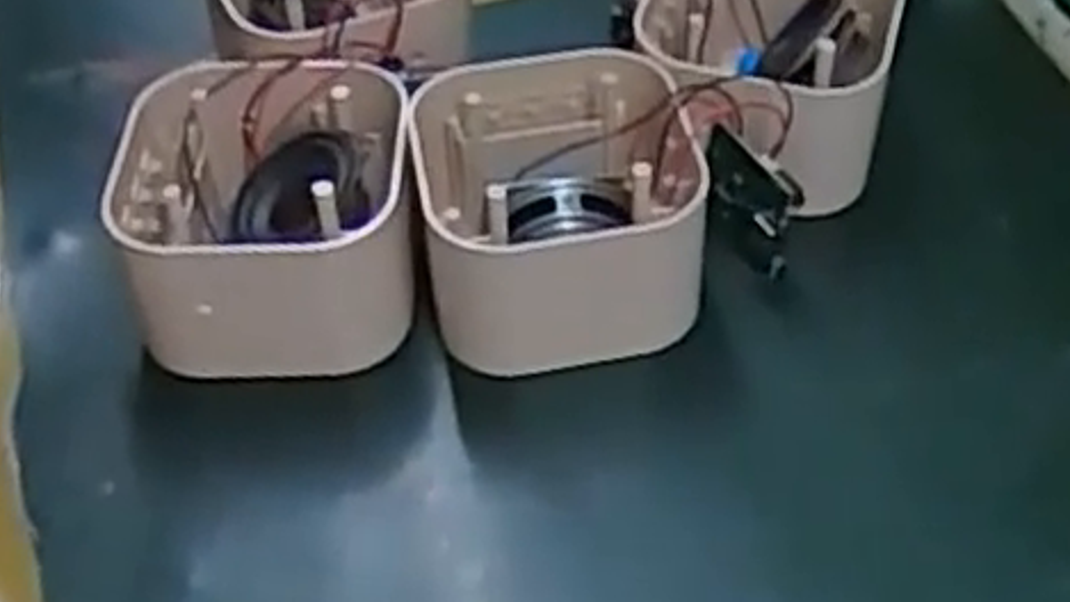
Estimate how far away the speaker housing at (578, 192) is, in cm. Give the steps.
Endpoints: (555, 51), (555, 372)
True size ≈ 10.5 cm
Size in the image = 372 - 51 = 321 px
Focal length ≈ 1570 px
Distance = focal length * true size / size in the image = 1570 * 10.5 / 321 = 51.4 cm
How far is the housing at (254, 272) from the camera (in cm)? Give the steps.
Endpoints: (258, 62), (258, 380)
True size ≈ 10.3 cm
Size in the image = 380 - 62 = 318 px
Distance = focal length * true size / size in the image = 1570 * 10.3 / 318 = 50.9 cm
